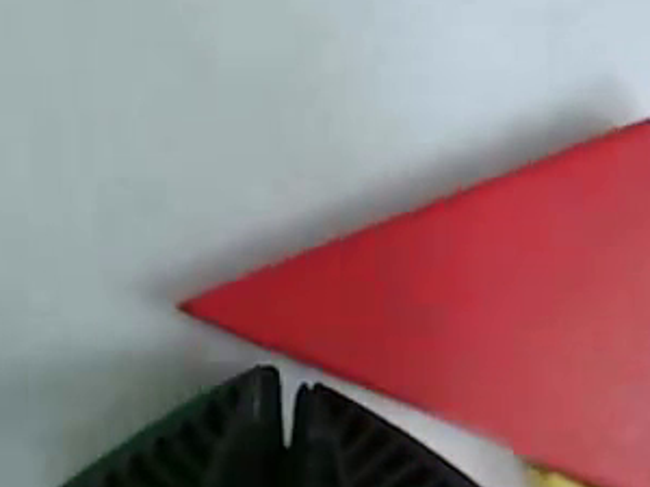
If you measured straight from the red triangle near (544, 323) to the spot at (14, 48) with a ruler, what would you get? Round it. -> 7 cm
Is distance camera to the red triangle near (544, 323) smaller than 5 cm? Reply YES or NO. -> NO
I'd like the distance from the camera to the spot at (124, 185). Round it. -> 12 cm
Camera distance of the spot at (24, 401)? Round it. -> 12 cm
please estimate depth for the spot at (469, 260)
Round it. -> 12 cm
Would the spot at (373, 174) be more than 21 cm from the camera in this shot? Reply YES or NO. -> NO
